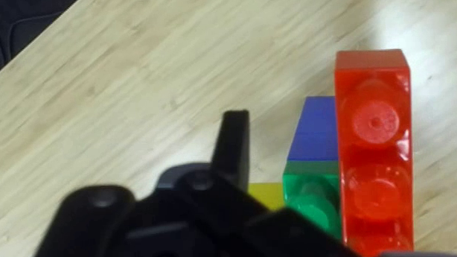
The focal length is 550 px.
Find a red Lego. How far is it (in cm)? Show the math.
Position in the image: (373, 75)
Endpoints: (339, 154), (411, 152)
Span in pixels = sqrt((411 - 339)^2 + (154 - 152)^2) = 72 px
Real span ≈ 3.0 cm
Depth = focal length * real span / span in pixels = 550 * 3.0 / 72 = 22.9 cm
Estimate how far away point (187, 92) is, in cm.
40.7
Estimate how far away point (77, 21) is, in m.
0.401
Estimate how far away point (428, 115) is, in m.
0.397
